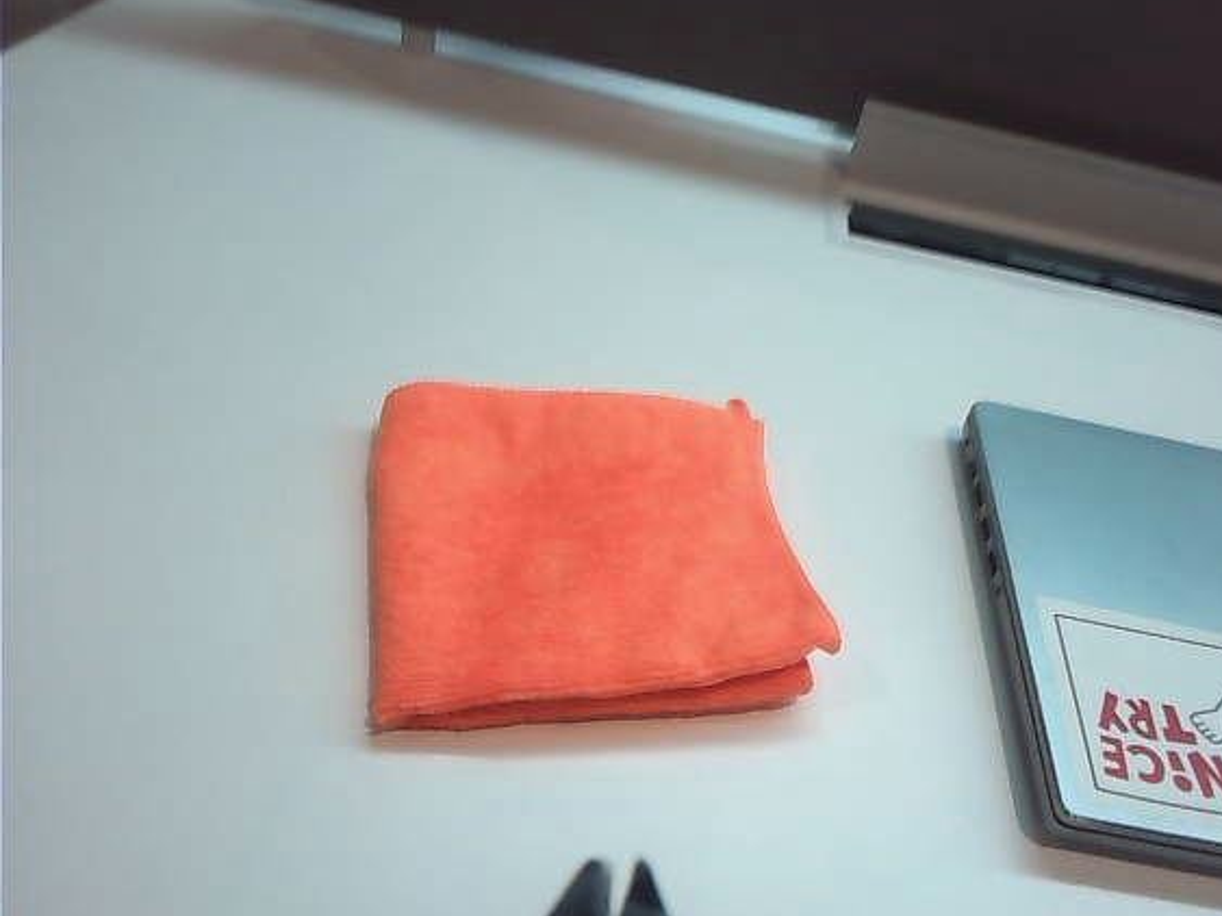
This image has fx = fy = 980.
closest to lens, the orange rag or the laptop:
The orange rag.
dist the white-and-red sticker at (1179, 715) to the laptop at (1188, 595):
6.8 cm.
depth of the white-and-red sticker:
35.2 cm.
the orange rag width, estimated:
15.0 cm.
